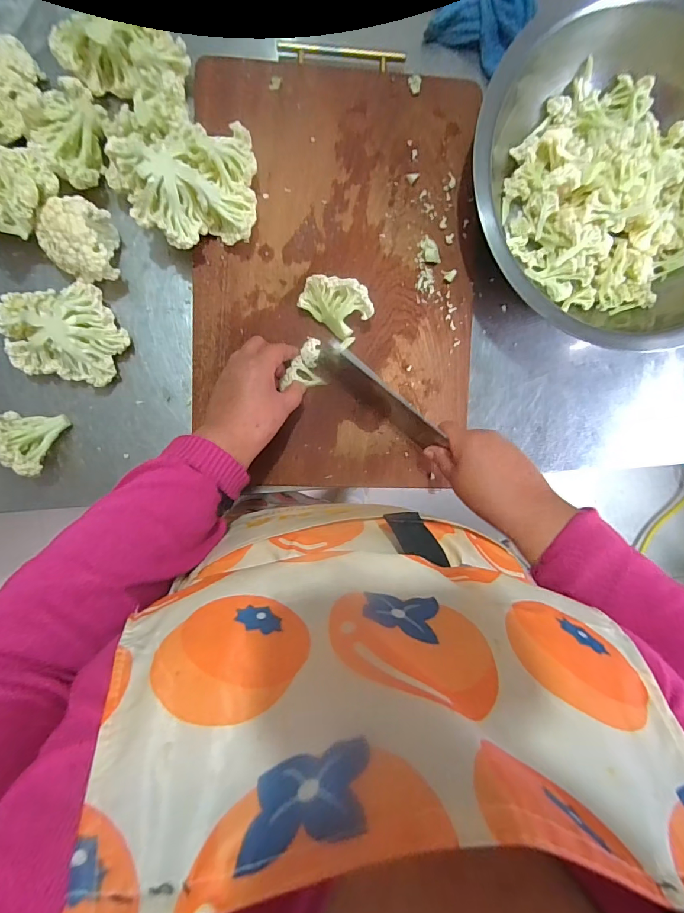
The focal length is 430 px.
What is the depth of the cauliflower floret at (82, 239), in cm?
46.8
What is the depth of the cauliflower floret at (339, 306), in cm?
47.4
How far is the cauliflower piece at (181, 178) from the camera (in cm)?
44.4
